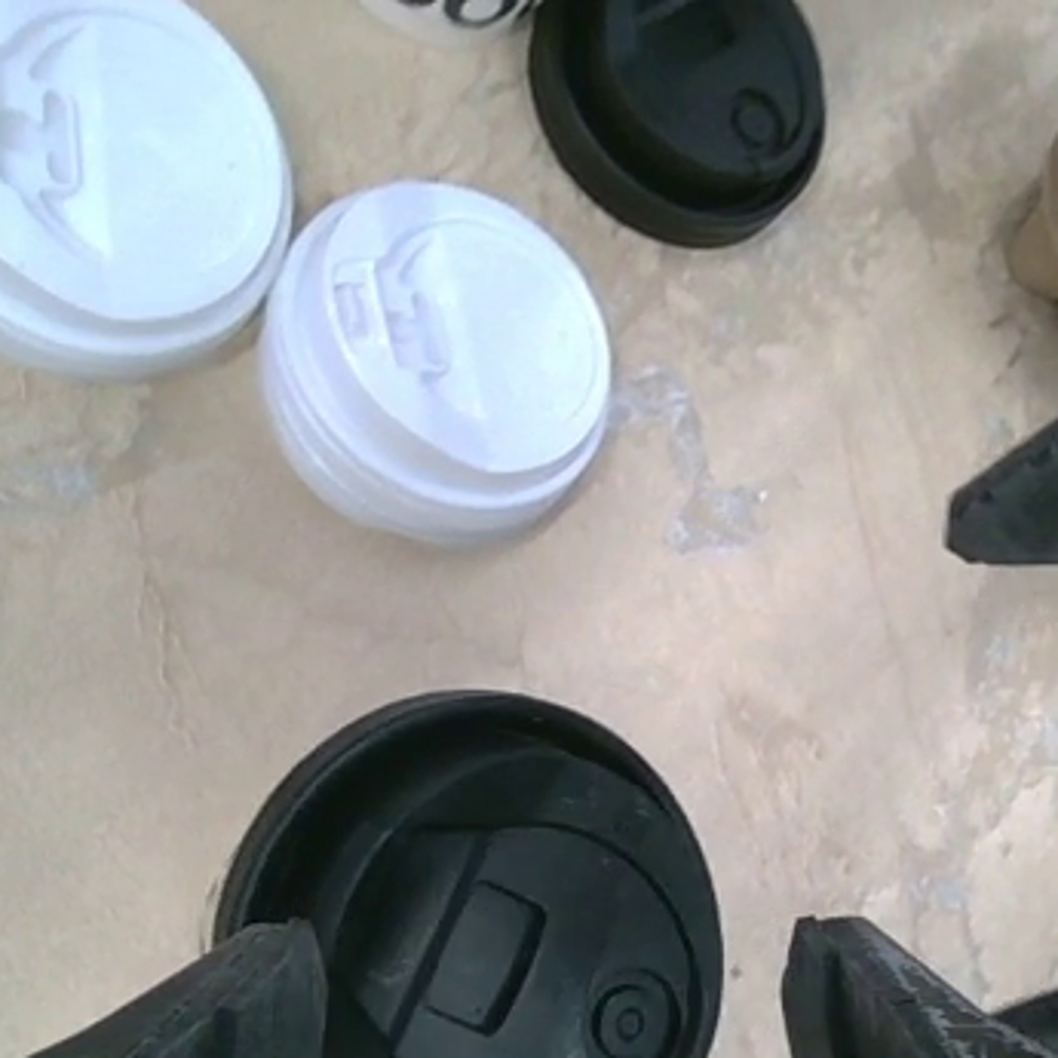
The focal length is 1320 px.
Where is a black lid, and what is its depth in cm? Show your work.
Location: (679, 90)
Endpoints: (538, 111), (823, 111)
Size in pixels = 823 - 538 = 285 px
Physical size ≈ 8.2 cm
Distance = focal length × physical size / size in pixels = 1320 × 8.2 / 285 = 38.0 cm
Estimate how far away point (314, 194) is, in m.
0.334
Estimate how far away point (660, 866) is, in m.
0.219
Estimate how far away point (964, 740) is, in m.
0.408
